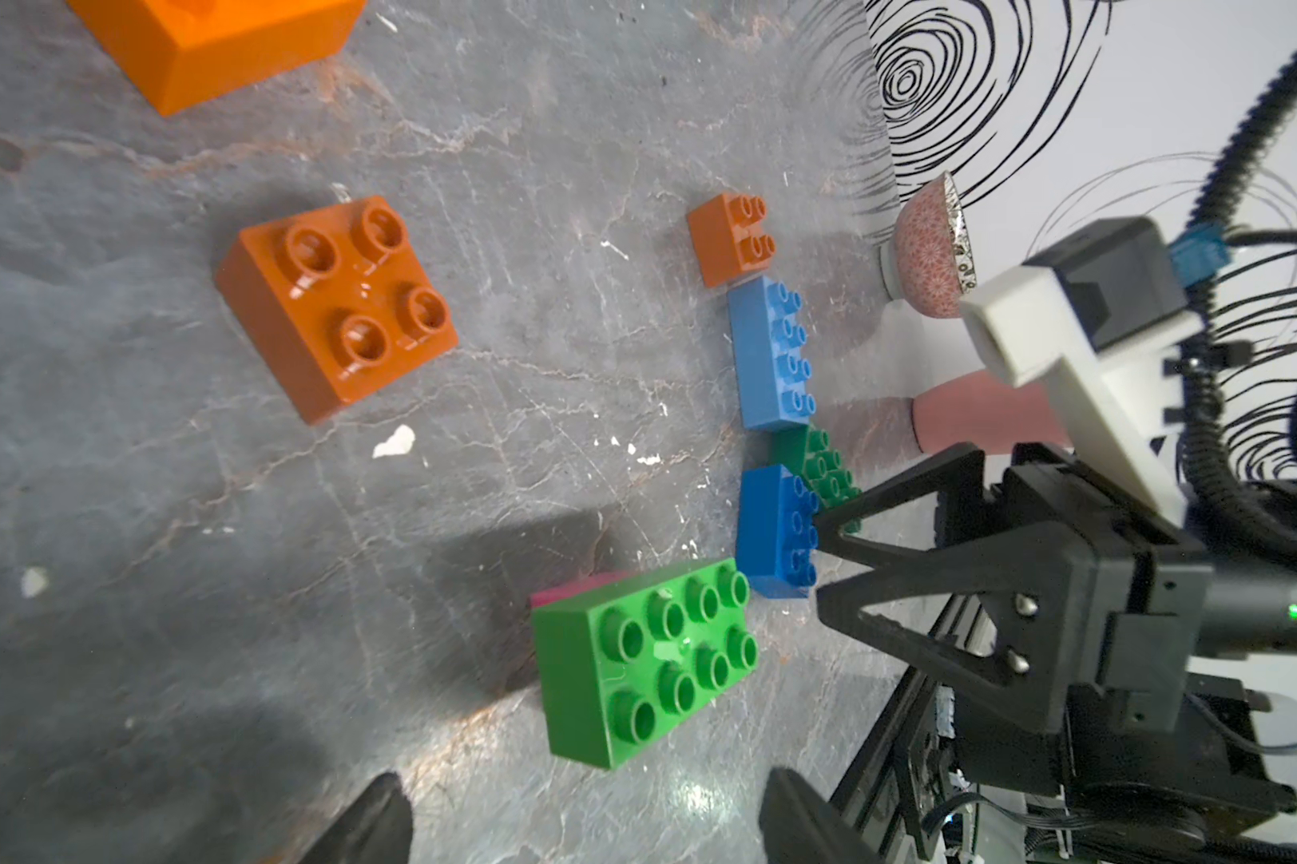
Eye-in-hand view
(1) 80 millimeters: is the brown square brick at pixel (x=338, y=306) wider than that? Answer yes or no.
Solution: no
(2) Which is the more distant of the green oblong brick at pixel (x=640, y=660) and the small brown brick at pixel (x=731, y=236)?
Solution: I'd go with the small brown brick.
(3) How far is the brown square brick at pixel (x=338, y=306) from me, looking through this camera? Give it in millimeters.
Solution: The camera is 101 millimeters from the brown square brick at pixel (x=338, y=306).
